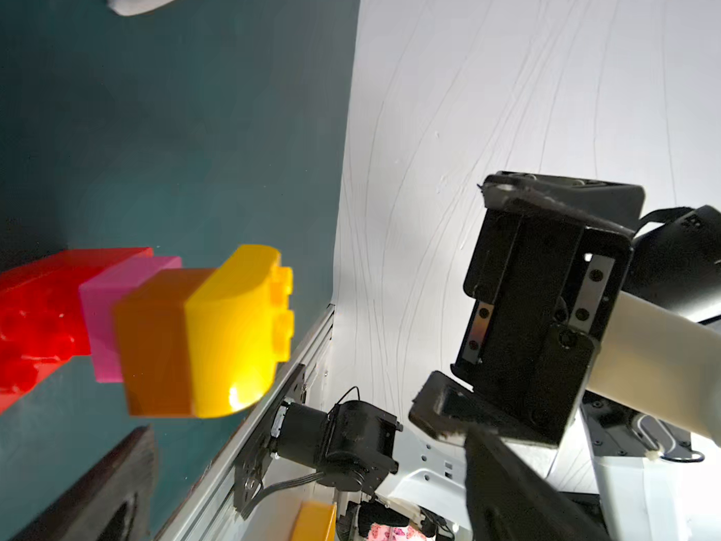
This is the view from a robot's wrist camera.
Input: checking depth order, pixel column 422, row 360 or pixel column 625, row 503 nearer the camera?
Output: pixel column 625, row 503
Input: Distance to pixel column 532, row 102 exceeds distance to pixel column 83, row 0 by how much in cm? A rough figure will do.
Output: around 47cm
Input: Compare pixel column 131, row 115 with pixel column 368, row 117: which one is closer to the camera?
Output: pixel column 131, row 115
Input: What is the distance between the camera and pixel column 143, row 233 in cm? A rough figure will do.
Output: around 18cm
